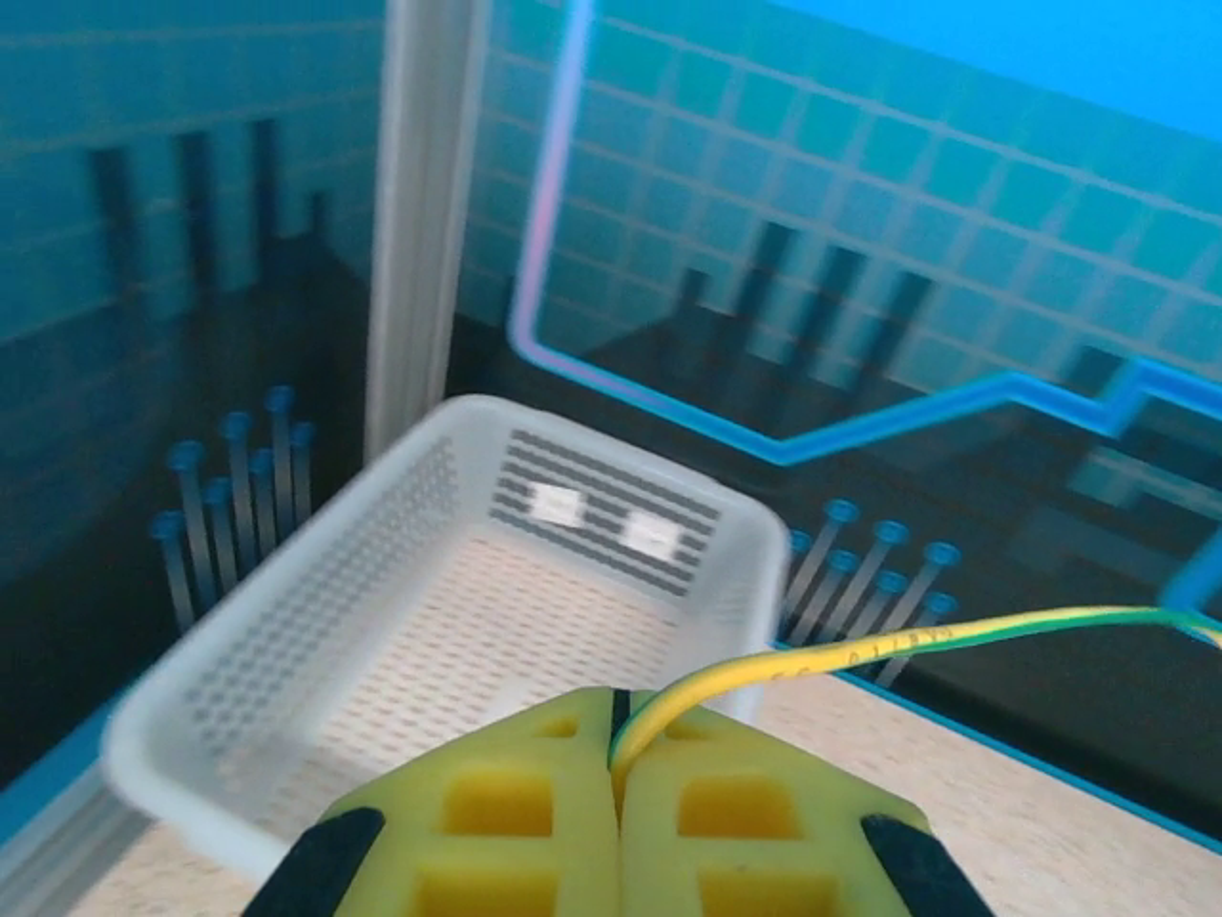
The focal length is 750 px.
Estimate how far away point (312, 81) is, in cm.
38.5
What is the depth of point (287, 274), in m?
0.427
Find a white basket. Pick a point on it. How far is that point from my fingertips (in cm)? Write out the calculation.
Where the fingertips would meet: pixel (621, 730), depth ≈ 9.3 cm
White basket: pixel (430, 610), depth ≈ 51.9 cm
Ahead = object depth − fingertip depth = 51.9 − 9.3 = 42.6 cm
Right of the fingertips ≈ -12.7 cm
Down from the fingertips ≈ 7.3 cm
Total distance = √(ahead² + right² + down²) = √(42.6² + (-12.7)² + 7.3²) = 45.0 cm
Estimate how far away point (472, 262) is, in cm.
53.0
